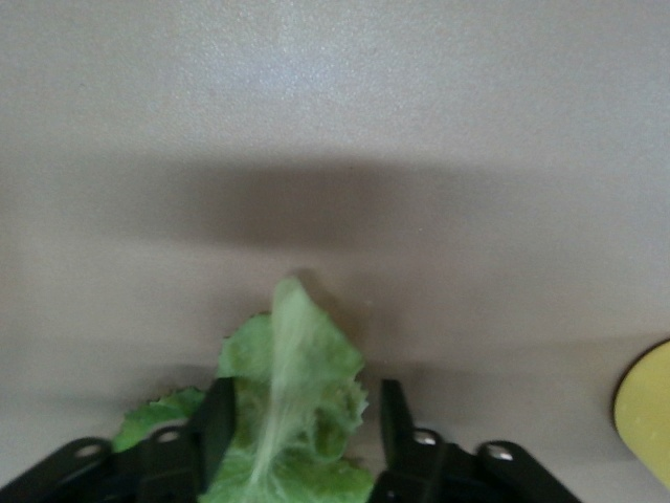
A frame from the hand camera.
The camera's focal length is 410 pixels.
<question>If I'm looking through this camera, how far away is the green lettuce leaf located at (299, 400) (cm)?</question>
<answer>Close to 14.3 cm.</answer>
